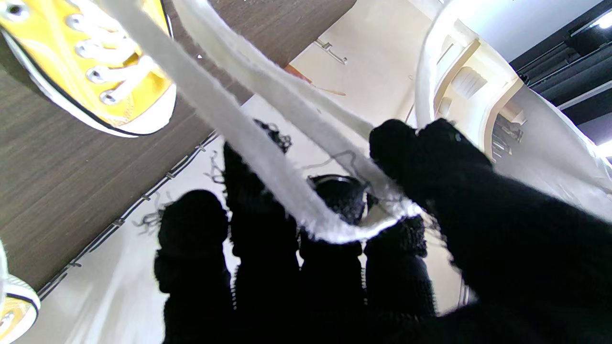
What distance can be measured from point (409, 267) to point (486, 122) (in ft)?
2.815

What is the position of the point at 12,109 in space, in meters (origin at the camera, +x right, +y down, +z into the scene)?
(-0.180, -0.041, 0.157)

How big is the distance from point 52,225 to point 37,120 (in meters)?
0.153

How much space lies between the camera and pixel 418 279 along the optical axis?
0.101m

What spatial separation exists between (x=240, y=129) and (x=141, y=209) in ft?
1.298

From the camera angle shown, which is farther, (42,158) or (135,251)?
(135,251)

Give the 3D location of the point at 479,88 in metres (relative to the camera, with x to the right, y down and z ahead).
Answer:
(0.536, -0.270, 0.792)

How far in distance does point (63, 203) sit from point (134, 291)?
152mm

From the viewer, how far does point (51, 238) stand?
0.284 metres

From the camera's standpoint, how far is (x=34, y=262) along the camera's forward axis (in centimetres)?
28.4

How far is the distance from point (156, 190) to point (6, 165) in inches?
9.72

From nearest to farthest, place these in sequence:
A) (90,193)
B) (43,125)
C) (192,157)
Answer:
1. (43,125)
2. (90,193)
3. (192,157)

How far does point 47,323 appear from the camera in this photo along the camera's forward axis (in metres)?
0.308

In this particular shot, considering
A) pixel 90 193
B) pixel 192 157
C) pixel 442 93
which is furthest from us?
pixel 442 93

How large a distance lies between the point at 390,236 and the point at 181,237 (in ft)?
0.252

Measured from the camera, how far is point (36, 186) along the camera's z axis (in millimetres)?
217

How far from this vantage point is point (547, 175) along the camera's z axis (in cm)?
77.5

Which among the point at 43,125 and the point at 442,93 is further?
the point at 442,93

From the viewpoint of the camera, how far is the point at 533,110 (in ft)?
2.675

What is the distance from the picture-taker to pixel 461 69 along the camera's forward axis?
0.793m

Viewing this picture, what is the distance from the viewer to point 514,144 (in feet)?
2.562

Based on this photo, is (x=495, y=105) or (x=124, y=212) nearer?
(x=124, y=212)

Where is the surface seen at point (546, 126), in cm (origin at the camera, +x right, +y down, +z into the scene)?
(76.2, -15.6, 80.9)
